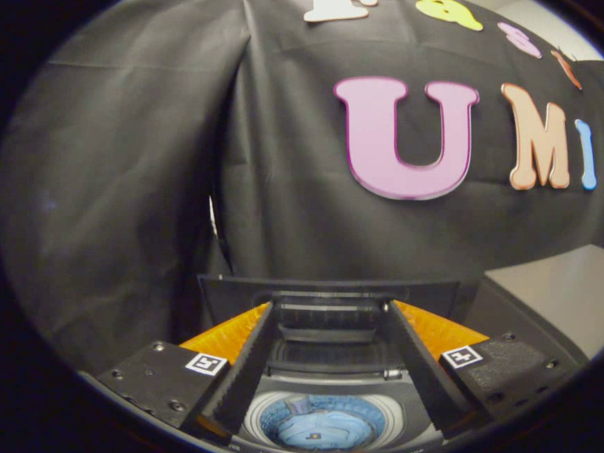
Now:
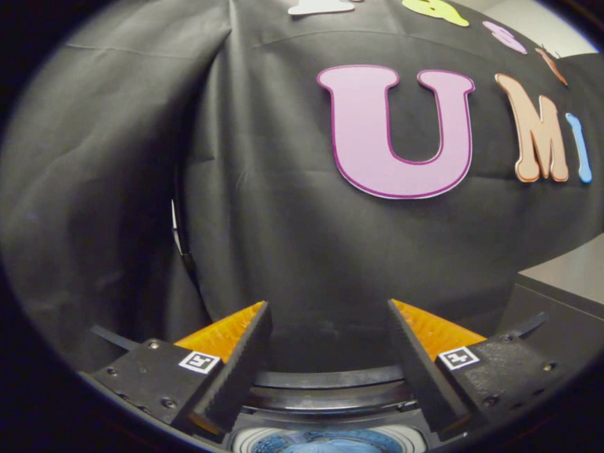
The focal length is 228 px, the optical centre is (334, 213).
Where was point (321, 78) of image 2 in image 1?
[337, 89]
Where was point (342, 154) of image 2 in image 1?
[355, 159]
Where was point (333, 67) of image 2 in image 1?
[348, 78]
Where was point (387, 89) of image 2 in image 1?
[396, 102]
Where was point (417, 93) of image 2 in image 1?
[424, 104]
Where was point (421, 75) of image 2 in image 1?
[428, 87]
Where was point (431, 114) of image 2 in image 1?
[435, 125]
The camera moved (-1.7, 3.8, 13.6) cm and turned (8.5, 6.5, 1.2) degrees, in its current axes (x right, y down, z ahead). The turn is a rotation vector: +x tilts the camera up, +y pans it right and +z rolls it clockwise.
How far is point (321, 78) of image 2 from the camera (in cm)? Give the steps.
In image 1: (337, 89)
Lens distortion: too large to triangulate
Depth by eye ≈ 31.4 cm
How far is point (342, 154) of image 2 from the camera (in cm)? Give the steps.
In image 1: (355, 159)
Lens distortion: too large to triangulate
Depth by eye ≈ 32.5 cm
